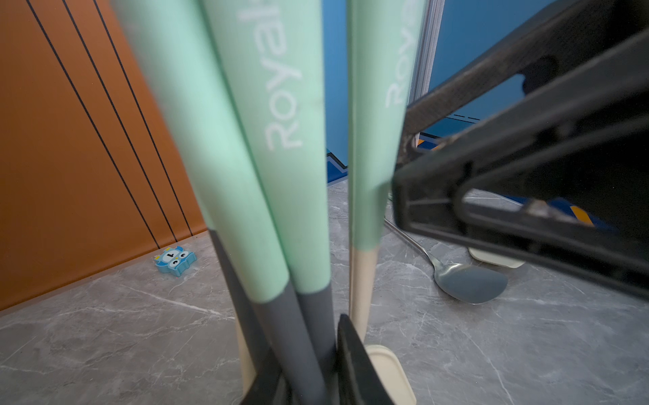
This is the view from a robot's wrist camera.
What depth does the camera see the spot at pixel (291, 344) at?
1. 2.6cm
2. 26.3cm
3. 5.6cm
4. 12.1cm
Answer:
3
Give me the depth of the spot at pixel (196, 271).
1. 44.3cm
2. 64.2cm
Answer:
1
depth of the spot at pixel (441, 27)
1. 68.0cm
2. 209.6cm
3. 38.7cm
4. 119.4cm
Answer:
1
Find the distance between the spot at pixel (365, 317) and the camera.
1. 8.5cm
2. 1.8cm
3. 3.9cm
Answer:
1
